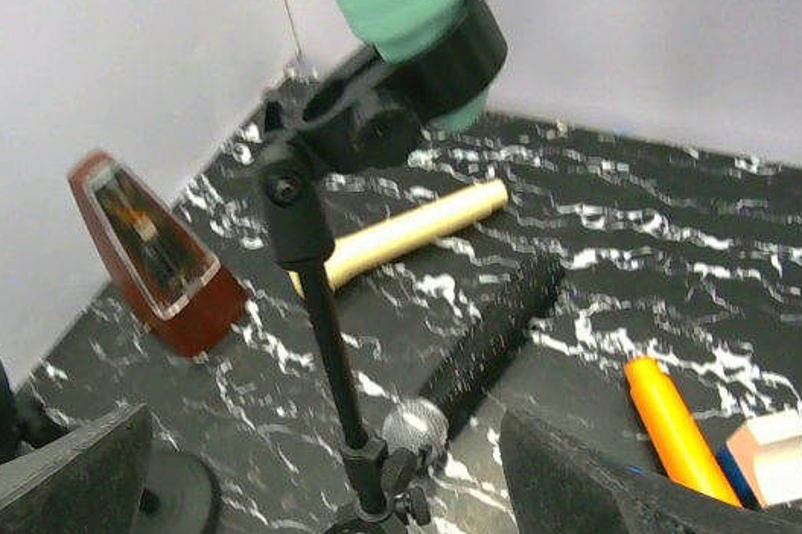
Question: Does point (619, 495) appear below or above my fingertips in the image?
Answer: below

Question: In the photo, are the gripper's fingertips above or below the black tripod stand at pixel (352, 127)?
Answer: below

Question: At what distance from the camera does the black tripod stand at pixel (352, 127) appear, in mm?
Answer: about 164 mm

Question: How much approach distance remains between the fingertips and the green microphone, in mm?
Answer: about 63 mm

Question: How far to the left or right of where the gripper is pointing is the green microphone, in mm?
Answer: right: 17 mm

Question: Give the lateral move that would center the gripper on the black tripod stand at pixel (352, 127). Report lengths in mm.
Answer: right: 7 mm

